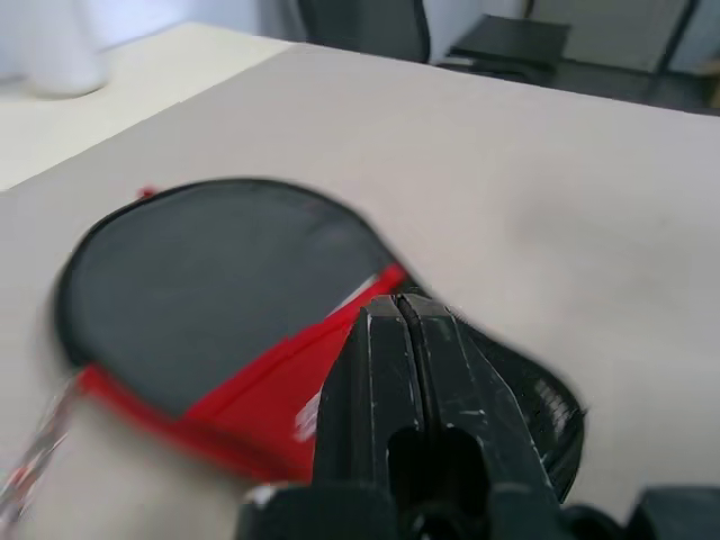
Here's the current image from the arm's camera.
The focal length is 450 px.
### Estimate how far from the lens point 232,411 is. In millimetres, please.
Depth: 176 mm.

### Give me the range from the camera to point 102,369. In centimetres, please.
Approximately 21.0 cm.

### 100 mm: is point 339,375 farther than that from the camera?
no

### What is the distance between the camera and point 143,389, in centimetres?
Estimated at 19.3 cm.

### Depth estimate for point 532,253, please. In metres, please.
About 0.308 m.

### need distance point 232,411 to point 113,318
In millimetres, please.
The distance is about 99 mm.

